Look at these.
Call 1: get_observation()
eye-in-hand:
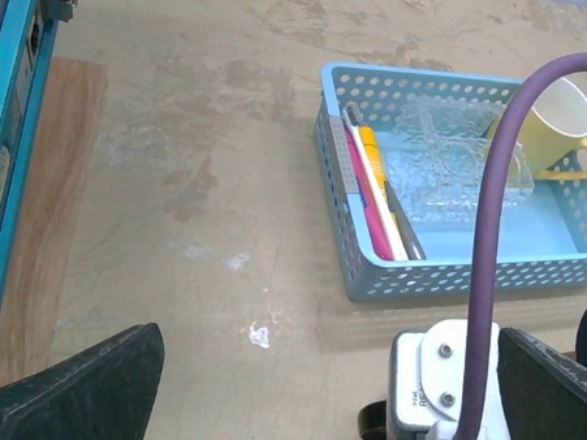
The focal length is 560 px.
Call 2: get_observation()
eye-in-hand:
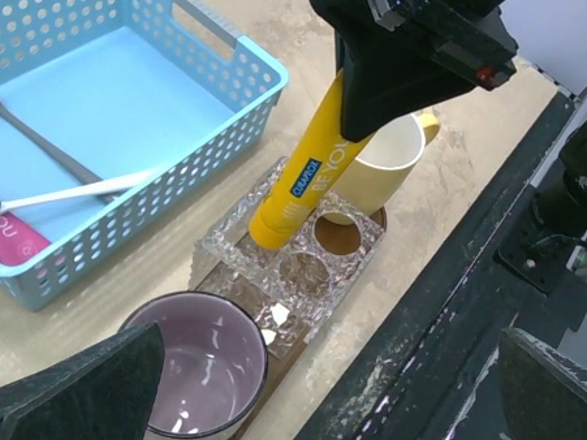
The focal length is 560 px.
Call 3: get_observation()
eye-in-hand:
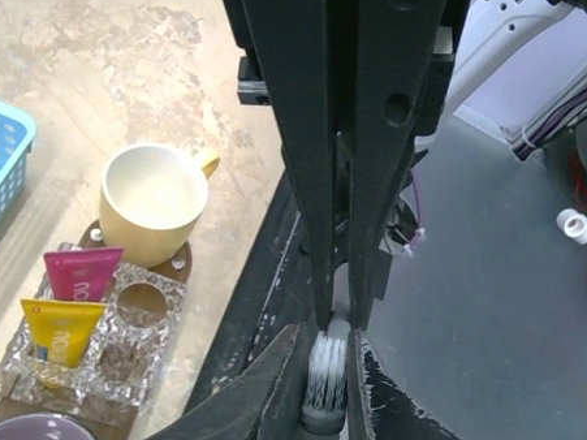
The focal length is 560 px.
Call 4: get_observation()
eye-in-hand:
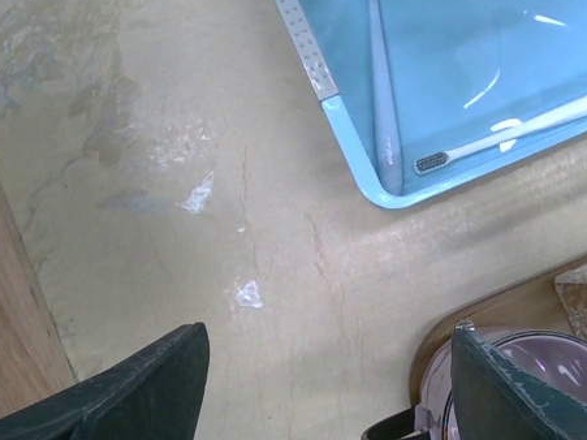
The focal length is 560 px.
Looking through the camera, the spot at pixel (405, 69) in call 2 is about twenty-five centimetres away.
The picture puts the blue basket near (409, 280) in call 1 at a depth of forty-five centimetres.
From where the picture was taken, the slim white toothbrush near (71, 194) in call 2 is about forty-seven centimetres away.
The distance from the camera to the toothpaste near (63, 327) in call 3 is thirty-seven centimetres.
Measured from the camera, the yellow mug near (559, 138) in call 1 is fifty-two centimetres away.
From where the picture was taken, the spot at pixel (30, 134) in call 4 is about thirty-eight centimetres away.
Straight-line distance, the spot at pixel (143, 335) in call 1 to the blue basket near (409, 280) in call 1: thirty-four centimetres.
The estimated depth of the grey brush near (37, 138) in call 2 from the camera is fifty-one centimetres.
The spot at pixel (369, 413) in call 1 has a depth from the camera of thirty-four centimetres.
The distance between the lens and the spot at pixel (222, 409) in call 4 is thirty-five centimetres.
